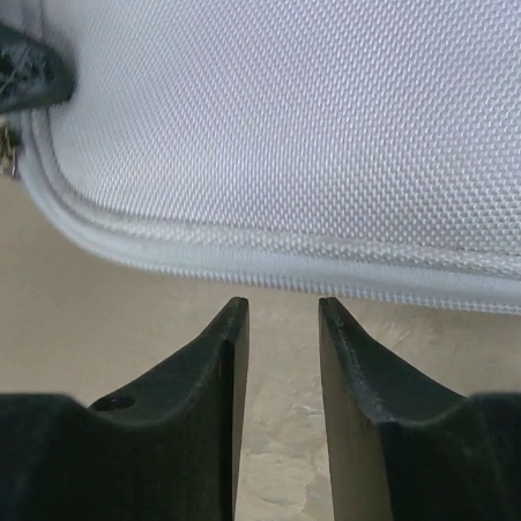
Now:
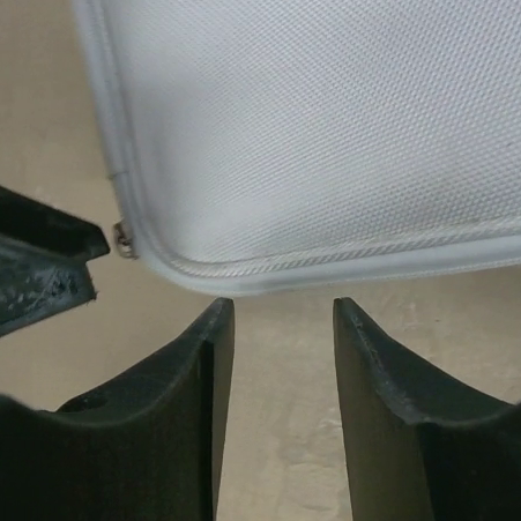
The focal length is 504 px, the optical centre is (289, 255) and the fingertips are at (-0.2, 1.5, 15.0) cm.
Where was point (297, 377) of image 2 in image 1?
[268, 355]
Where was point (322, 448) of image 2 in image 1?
[291, 437]
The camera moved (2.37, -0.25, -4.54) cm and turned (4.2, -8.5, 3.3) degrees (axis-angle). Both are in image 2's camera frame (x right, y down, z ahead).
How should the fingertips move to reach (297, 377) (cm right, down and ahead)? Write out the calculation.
Match in image 1: (268, 355)
Lens distortion: small
Without the rotation = (268, 355) rotated by (-4.2, 8.5, -3.3) degrees = (350, 394)
Parallax in x = 350 − 297 = 53 px
Pixels from centre = 350 − 289 = 61 px
Depth = (focal length × move right − pixels from centre × move ahead) / parallax = (504 × 2.37 − 61 × (-4.54)) / 53 = (1194.48 − (-276.94)) / 53 = 1471.42 / 53 = 27.8 cm
Right of the camera = (x − centre x) × depth / focal length = (297 − 289) × 27.8 / 504 = 0.4 cm
Down from the camera = (y − centre y) × depth / focal length = (377 − 255) × 27.8 / 504 = 6.7 cm
Offset = (right, down, depth) − fingertips = (0.4, 6.7, 27.8) − (-0.2, 1.5, 15.0) = (0.6, 5.2, 12.8) cm
Between the fingers? no
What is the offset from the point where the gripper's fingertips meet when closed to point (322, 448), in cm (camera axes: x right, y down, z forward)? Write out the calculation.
Match in image 1: (291, 437)
Lens distortion: small
Without the rotation = (291, 437) rotated by (-4.2, 8.5, -3.3) degrees = (380, 480)
Parallax in x = 380 − 322 = 58 px
Pixels from centre = 380 − 289 = 91 px
Depth = (focal length × move right − pixels from centre × move ahead) / parallax = (504 × 2.37 − 91 × (-4.54)) / 58 = (1194.48 − (-413.14)) / 58 = 1607.62 / 58 = 27.7 cm
Right of the camera = (x − centre x) × depth / focal length = (322 − 289) × 27.7 / 504 = 1.8 cm
Down from the camera = (y − centre y) × depth / focal length = (448 − 255) × 27.7 / 504 = 10.6 cm
Offset = (right, down, depth) − fingertips = (1.8, 10.6, 27.7) − (-0.2, 1.5, 15.0) = (2.0, 9.1, 12.7) cm
Between the fingers? no
